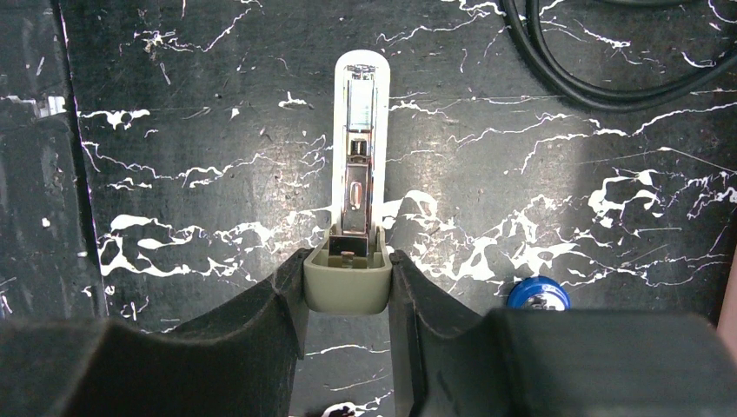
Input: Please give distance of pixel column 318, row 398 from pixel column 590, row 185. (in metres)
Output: 0.220 metres
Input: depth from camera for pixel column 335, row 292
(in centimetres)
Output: 13.1 centimetres
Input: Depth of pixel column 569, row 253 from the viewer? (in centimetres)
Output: 23.2 centimetres
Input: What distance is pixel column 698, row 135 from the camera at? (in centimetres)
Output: 21.9 centimetres
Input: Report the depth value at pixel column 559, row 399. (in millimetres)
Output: 29 millimetres
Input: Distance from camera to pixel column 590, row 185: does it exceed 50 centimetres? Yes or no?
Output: No
